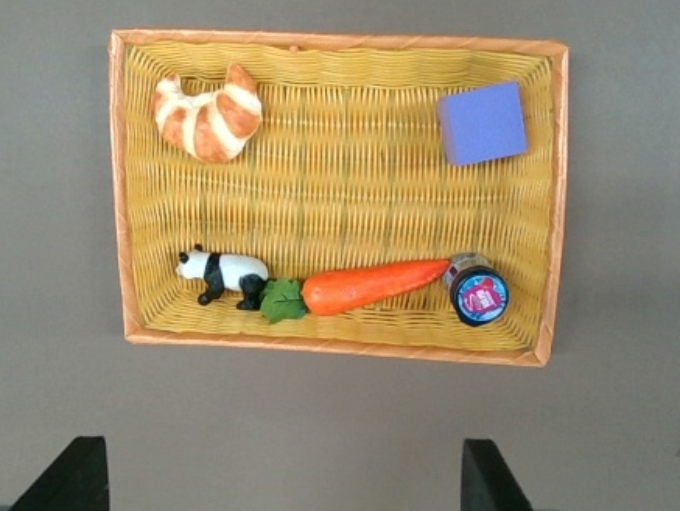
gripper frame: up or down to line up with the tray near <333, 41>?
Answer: up
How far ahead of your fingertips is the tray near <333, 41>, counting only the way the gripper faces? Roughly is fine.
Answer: 37 cm
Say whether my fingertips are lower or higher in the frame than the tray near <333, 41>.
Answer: lower
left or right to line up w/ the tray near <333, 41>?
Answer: right
